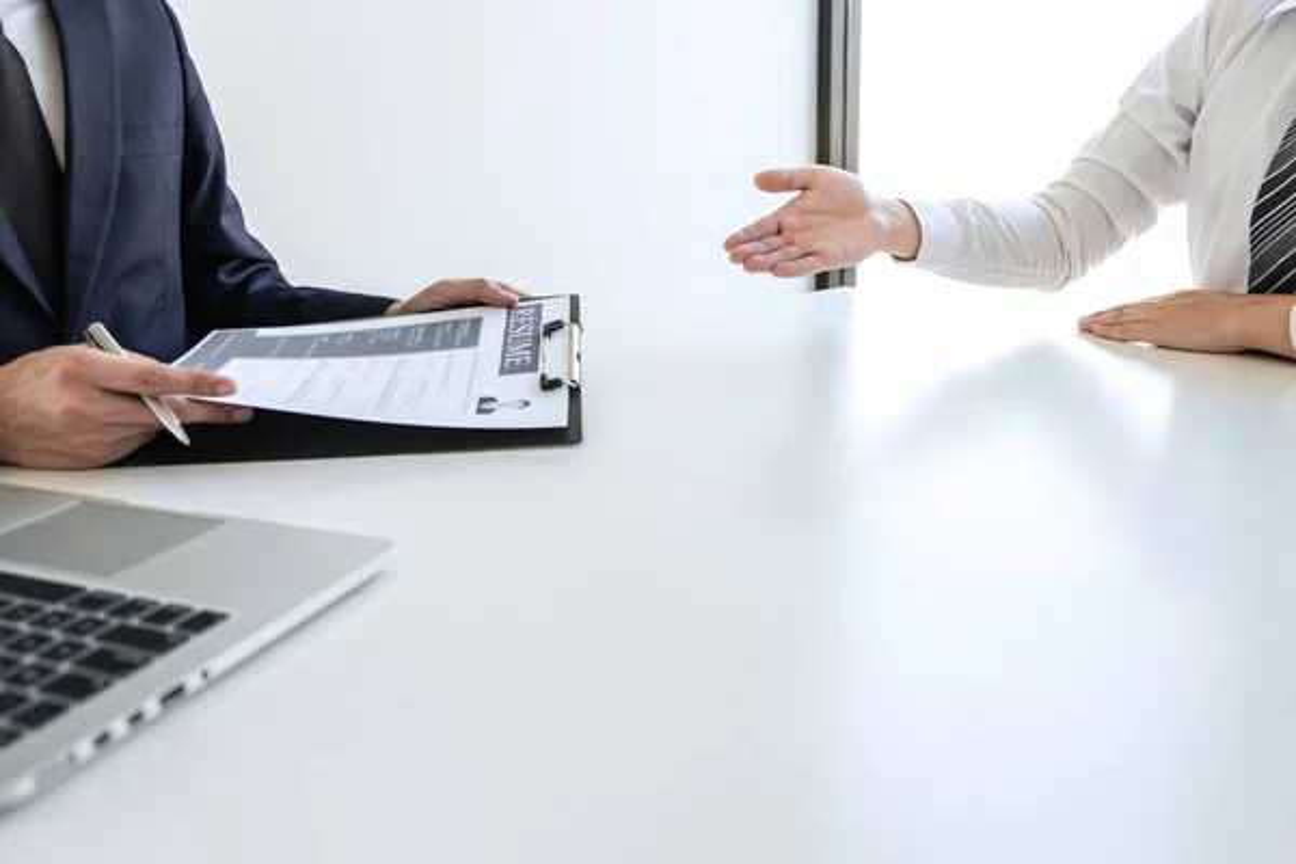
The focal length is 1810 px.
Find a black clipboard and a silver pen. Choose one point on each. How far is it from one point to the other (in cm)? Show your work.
Black clipboard: at (370, 435), depth ≈ 119.8 cm
Silver pen: at (152, 402), depth ≈ 114.7 cm
Difference in the image plane ≈ 13.2 cm
Depth difference = 119.8 - 114.7 = 5.1 cm
Distance = √(difference in the image plane² + depth difference²) = √(13.2² + 5.1²) = 14.2 cm
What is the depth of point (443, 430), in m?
1.198
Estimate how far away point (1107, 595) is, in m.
0.973
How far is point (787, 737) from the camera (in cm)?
86.9
